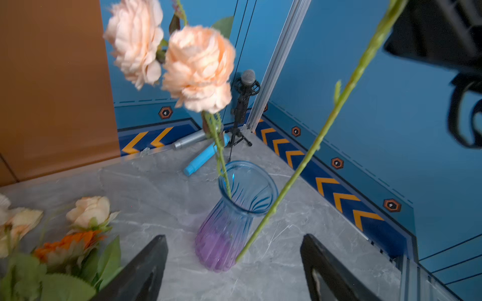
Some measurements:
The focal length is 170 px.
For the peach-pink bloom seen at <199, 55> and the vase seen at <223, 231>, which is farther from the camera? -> the vase
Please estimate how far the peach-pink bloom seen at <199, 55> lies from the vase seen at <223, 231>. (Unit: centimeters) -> 26.8cm
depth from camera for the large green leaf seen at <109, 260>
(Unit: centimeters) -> 28.6cm
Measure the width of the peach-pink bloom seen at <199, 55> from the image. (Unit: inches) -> 2.4in
